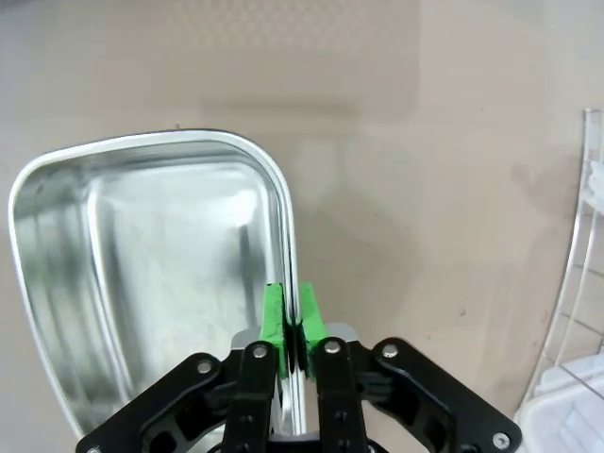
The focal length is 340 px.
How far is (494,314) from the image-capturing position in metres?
0.200

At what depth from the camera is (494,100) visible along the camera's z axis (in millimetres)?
177

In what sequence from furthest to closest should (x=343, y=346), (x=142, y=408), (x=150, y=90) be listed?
(x=150, y=90) > (x=343, y=346) > (x=142, y=408)

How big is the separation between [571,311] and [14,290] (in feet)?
1.364

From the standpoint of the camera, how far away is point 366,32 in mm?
165

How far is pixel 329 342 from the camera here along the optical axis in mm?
109

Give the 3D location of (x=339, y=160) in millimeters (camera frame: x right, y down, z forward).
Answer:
(17, -38, 176)

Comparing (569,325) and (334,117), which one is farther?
(569,325)

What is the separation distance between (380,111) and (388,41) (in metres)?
0.043

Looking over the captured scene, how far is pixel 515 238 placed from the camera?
0.192m

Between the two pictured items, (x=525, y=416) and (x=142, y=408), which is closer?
(x=142, y=408)

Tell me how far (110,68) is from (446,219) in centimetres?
21.2

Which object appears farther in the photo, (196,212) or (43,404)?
(43,404)

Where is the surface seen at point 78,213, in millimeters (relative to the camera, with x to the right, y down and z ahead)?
(-128, -11, 163)

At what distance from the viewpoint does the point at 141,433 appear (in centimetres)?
7.0

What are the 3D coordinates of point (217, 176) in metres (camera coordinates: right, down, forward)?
(-0.045, -0.029, 0.168)

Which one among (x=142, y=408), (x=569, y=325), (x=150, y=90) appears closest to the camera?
(x=142, y=408)

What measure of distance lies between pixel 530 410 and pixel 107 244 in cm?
31.0

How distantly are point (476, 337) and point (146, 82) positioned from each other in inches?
9.99

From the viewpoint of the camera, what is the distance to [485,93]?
0.176 metres

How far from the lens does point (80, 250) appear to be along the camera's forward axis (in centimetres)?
16.7

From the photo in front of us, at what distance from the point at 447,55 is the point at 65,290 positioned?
262 mm

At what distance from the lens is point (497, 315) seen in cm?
20.0
